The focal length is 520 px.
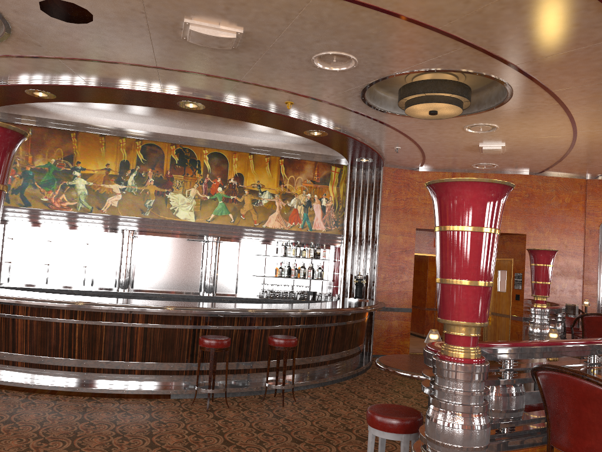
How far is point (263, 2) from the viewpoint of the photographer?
13.2ft

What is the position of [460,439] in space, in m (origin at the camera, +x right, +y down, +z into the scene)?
(0.66, 0.85, 2.15)

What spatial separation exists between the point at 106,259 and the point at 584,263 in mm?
8562

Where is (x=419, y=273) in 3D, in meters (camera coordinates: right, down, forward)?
(3.00, 1.03, 13.20)

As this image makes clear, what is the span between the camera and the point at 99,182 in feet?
28.4

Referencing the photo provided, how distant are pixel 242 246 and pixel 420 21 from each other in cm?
603

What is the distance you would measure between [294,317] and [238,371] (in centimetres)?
98

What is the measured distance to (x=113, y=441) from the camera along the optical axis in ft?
14.7

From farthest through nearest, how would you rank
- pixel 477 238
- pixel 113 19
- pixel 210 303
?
1. pixel 210 303
2. pixel 113 19
3. pixel 477 238

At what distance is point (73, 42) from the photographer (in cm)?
503

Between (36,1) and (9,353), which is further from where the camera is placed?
(9,353)

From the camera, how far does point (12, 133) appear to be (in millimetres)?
1789

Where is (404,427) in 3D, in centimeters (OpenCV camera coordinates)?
(61, 114, 307)

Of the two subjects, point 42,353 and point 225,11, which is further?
point 42,353

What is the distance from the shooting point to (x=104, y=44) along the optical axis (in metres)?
5.04

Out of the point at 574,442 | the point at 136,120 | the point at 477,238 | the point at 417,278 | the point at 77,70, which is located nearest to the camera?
the point at 477,238

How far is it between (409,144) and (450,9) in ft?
14.2

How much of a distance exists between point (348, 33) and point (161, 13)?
157 cm

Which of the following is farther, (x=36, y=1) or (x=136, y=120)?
(x=136, y=120)

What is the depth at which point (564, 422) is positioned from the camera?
100 inches

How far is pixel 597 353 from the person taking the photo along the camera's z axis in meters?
3.24

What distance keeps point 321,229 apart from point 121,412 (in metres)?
5.32

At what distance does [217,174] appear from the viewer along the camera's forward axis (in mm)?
9215
